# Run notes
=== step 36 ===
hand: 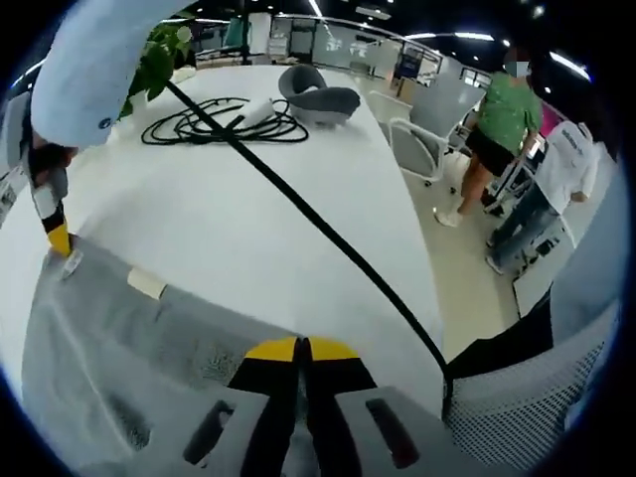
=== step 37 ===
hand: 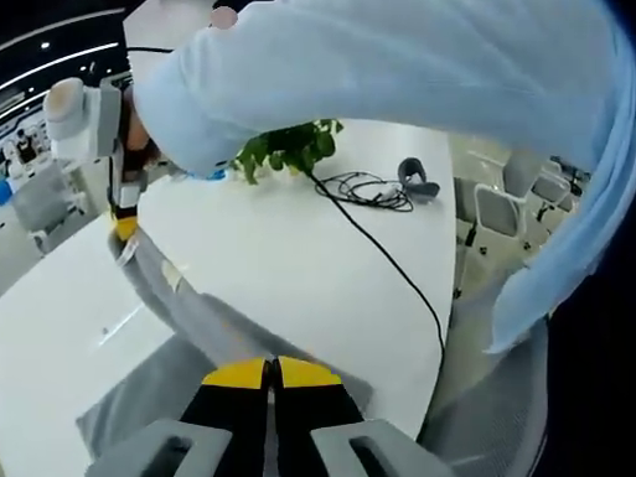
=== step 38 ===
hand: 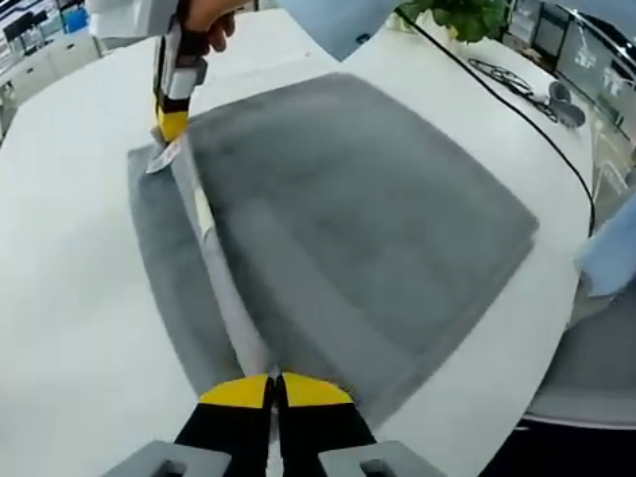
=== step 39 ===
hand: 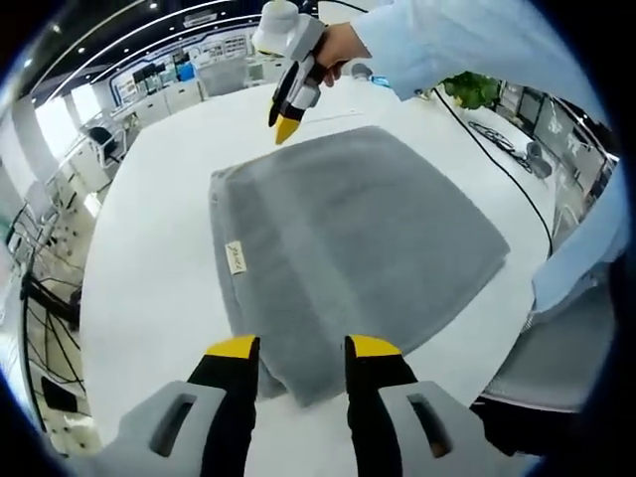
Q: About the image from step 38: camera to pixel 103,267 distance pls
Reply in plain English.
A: 19.6 cm, roughly.
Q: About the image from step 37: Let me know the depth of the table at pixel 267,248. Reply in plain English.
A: Looks like 62.2 cm.
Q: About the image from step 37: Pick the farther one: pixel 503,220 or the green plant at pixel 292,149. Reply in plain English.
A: Pixel 503,220 sits farther back.
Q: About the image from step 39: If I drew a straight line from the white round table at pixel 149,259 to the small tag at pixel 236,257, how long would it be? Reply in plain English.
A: The distance is about 13.7 cm.
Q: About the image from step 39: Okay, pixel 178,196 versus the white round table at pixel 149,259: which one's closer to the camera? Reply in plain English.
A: Going with the white round table at pixel 149,259.
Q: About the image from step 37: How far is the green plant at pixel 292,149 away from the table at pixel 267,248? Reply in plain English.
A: Approximately 33.5 cm.
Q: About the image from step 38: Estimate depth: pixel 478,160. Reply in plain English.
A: I'd say 32.9 cm.
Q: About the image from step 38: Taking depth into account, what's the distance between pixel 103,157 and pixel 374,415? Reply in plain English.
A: roughly 40.5 cm
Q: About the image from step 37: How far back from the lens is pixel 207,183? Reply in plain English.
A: Pixel 207,183 sits about 93.6 cm away.
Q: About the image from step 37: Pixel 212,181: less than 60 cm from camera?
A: no
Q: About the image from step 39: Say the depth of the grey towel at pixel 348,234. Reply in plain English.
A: Its depth is about 24.0 cm.
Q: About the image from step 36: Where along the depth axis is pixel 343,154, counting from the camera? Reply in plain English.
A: That's 27.5 cm.
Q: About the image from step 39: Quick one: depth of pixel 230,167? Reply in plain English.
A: Depth: 33.5 cm.
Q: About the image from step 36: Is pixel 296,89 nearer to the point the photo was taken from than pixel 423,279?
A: no
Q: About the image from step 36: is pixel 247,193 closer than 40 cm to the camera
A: yes
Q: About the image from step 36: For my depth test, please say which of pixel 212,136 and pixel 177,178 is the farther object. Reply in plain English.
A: My answer is pixel 212,136.
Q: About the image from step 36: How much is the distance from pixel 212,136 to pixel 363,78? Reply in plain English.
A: About 592.4 cm apart.
